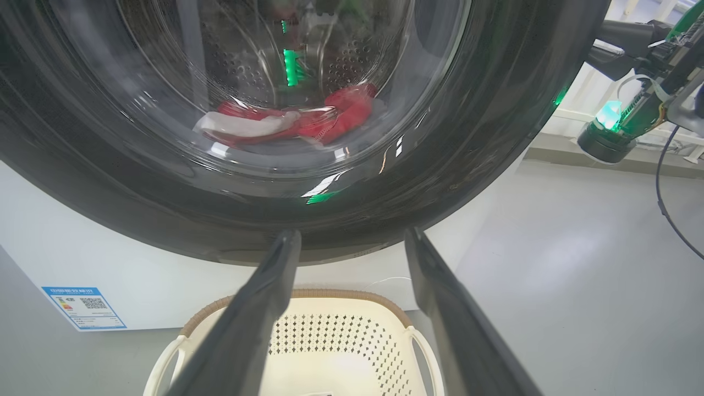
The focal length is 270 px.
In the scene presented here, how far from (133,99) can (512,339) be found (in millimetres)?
688

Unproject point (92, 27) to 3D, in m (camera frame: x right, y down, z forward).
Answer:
(-0.198, -0.127, 0.193)

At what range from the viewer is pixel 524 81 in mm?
227

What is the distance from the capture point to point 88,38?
196mm

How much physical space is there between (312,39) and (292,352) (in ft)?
1.421

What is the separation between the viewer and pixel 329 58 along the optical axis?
294 mm

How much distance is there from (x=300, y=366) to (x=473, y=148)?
39.8cm

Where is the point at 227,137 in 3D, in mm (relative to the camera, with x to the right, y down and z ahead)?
(-132, -59, 290)

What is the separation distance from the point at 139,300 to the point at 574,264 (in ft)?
3.230

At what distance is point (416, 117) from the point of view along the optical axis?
0.922 feet

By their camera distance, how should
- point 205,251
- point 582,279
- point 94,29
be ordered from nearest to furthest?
point 94,29 → point 205,251 → point 582,279

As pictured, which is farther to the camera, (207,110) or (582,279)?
(582,279)

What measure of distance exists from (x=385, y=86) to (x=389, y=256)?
22.5 centimetres

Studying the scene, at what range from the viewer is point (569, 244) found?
0.792 m

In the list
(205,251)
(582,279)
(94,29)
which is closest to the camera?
(94,29)

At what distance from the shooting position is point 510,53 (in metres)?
0.222

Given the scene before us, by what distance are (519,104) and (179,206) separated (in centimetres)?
32.8

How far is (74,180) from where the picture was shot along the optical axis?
0.706 ft

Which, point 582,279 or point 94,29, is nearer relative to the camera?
point 94,29

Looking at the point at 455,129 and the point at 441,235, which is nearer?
the point at 455,129

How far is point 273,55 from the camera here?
11.27 inches

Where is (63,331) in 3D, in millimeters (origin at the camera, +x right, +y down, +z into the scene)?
(-452, 220, 396)

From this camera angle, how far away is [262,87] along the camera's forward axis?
30.3cm
